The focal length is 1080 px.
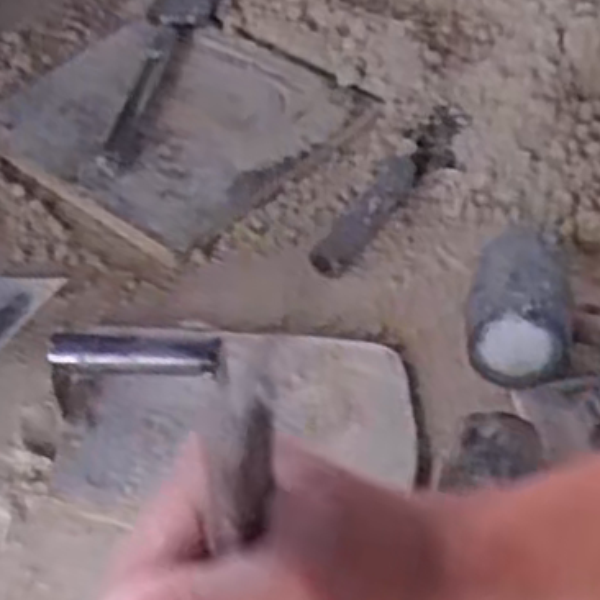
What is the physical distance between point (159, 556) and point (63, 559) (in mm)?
401

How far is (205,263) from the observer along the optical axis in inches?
31.61

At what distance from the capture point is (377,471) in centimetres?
66.3

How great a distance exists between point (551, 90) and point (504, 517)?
66.5 centimetres

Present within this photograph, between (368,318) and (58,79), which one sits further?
(58,79)

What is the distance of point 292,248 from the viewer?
82.0 cm

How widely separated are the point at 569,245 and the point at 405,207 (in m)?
0.129

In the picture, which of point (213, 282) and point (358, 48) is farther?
point (358, 48)

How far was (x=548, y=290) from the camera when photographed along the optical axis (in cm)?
69.8

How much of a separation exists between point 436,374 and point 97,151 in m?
0.330

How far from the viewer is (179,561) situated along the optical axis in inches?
10.24

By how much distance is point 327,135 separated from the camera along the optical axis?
2.925 ft

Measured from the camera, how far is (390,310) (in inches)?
30.59

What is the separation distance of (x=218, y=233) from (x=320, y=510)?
1.861 ft

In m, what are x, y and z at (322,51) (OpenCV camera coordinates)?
(0.020, -0.217, 0.964)

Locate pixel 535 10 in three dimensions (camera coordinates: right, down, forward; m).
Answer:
(0.211, -0.258, 0.985)

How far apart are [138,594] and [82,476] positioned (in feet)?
1.426

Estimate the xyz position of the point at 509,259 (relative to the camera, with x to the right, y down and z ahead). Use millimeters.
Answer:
(140, -27, 723)

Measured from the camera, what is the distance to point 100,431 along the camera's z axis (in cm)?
69.6

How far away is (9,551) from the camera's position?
2.110 feet

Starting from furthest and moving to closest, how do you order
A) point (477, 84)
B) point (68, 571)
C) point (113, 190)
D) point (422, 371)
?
point (477, 84) > point (113, 190) > point (422, 371) > point (68, 571)

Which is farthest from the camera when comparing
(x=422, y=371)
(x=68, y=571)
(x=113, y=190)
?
(x=113, y=190)

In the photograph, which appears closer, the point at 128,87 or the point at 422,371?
the point at 422,371
